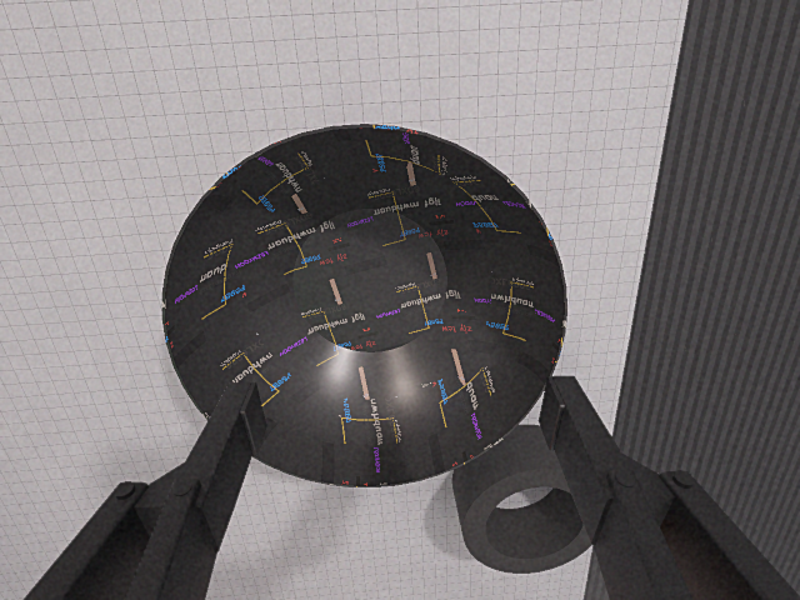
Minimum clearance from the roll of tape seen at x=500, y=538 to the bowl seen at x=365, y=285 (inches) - 2.4 inches
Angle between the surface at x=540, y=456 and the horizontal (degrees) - 90°
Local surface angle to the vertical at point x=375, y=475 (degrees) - 6°
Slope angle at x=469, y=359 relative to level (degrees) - 49°
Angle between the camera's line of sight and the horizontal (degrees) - 67°
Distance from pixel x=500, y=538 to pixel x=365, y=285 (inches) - 9.4 inches
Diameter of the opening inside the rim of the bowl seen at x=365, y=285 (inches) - 8.0 inches
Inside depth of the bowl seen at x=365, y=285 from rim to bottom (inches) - 3.0 inches
